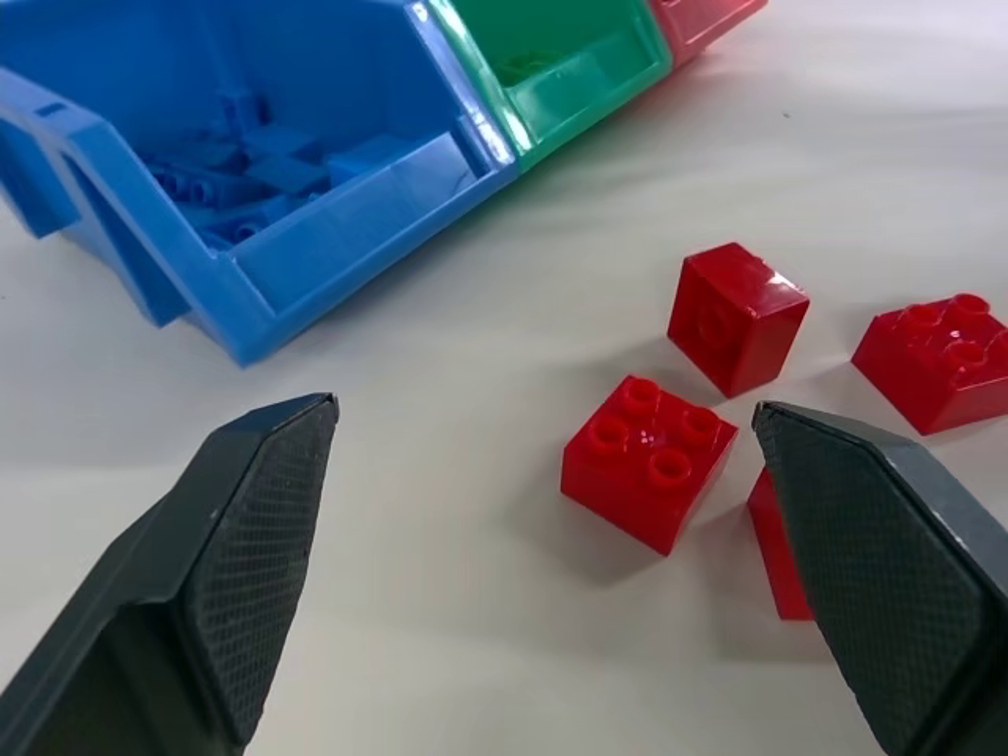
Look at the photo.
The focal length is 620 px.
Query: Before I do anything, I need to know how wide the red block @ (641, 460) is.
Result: approximately 3.1cm
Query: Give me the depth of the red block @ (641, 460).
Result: approximately 14.6cm
